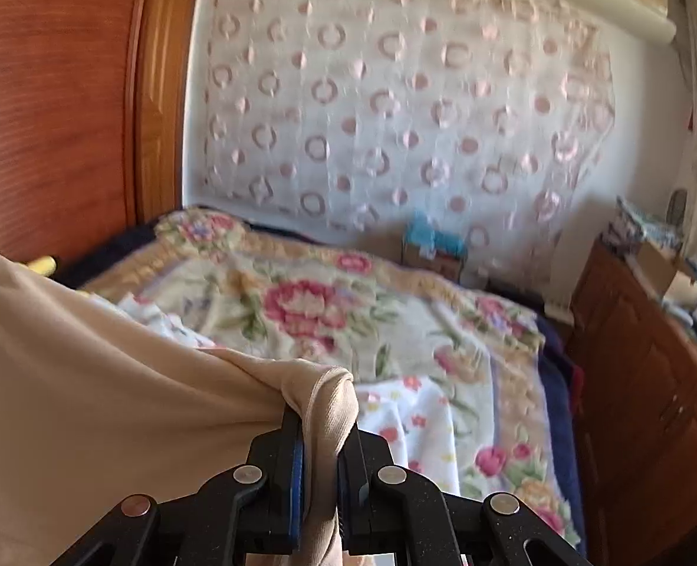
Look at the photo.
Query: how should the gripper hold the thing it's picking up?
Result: pinch a fold of the fabric gently
Query: depth of the spot at (277, 94)
Result: The camera is 1.46 metres from the spot at (277, 94).
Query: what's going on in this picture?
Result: a black gripper is holding up a piece of beige fabric in a bedroom, with a flowery bedspread, a patterned curtain and wooden furniture behind it.
